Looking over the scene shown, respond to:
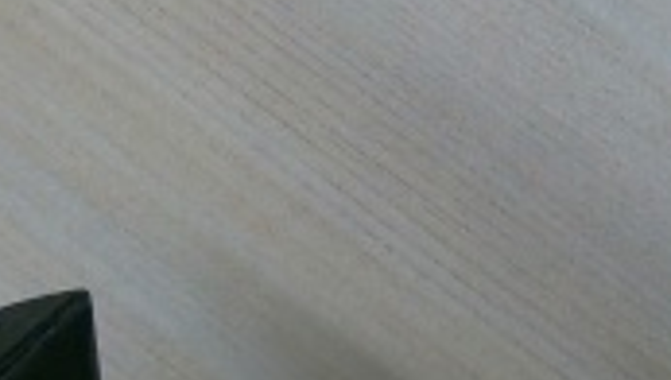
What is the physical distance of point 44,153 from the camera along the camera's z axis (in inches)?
5.64

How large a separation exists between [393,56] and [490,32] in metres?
0.016

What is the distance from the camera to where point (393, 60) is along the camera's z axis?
0.459 ft

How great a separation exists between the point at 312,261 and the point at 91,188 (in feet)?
0.124

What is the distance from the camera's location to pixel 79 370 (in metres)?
0.086

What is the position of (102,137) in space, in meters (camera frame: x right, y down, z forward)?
(-0.037, -0.008, 0.143)

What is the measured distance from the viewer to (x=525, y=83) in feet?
0.448

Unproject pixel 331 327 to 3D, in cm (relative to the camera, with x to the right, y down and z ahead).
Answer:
(0.0, 2.2, 13.1)

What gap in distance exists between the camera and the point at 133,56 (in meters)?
0.145

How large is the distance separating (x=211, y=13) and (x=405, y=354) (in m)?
0.065

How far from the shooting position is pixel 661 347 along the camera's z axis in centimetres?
12.4

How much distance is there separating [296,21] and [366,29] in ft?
0.038

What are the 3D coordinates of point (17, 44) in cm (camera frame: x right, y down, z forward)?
(-5.2, -2.4, 14.8)

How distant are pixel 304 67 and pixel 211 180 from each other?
0.078 ft

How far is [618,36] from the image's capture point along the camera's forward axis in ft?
0.447

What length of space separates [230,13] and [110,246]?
0.140ft

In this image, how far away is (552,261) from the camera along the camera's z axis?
0.425ft

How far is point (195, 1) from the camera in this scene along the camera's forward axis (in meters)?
0.146
